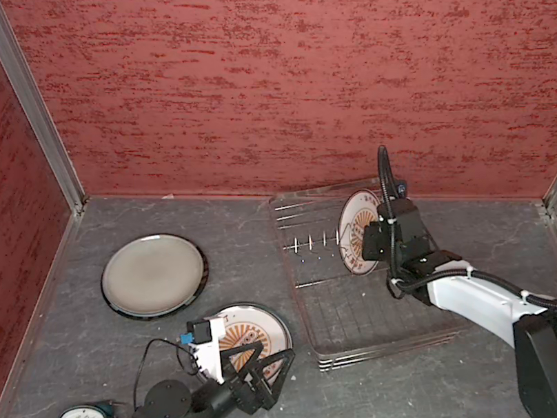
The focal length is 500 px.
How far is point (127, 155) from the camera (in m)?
1.185
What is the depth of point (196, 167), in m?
1.207
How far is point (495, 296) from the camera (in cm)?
61.0
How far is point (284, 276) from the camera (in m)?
1.093
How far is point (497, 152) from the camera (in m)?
1.181
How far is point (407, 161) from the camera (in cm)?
119.5
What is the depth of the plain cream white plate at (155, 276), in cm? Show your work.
Real size ≈ 22.1 cm
Edges: (102, 276), (208, 276)
Size in pixels = 208 - 102 = 106 px
Depth = focal length · real size / size in pixels = 500 · 22.1 / 106 = 104.2 cm
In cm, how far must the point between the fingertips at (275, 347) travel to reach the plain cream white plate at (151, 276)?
40.6
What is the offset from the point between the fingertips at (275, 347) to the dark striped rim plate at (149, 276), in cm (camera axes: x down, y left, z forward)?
-9.3, 27.6, 28.3
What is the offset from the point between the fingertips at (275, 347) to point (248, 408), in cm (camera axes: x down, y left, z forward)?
6.8, 3.4, -8.1
